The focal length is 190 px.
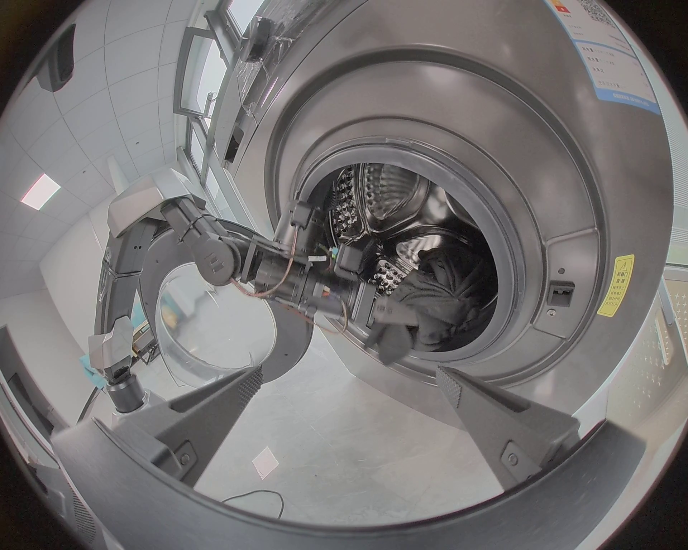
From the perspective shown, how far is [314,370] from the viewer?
0.73 meters

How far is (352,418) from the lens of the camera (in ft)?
1.62

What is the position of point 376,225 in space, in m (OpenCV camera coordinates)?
(0.100, -0.151, 0.563)

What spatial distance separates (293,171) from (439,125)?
0.19 metres

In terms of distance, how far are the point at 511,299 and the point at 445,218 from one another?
1.042 ft

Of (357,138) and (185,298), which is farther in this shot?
(185,298)

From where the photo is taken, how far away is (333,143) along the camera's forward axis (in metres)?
0.16

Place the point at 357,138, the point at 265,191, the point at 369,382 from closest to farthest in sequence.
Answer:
the point at 357,138 → the point at 265,191 → the point at 369,382

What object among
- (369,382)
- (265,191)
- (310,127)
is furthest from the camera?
(369,382)

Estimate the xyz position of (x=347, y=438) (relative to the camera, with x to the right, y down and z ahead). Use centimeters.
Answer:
(0.8, 48.5, 44.2)

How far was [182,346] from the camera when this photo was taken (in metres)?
0.37

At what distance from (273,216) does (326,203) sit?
0.355 feet

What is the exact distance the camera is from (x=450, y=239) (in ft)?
1.36

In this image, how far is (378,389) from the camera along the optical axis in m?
0.55

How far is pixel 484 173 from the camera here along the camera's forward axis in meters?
0.10

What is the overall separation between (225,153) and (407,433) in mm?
781

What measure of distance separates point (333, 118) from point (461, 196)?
0.436ft

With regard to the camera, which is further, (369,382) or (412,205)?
(369,382)

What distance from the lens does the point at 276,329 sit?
0.39 meters

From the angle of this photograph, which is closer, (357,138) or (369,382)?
(357,138)

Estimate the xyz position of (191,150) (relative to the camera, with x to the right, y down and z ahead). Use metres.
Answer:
(-2.697, -2.186, 2.317)

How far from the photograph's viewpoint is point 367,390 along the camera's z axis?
0.56 meters

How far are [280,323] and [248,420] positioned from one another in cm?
60.0
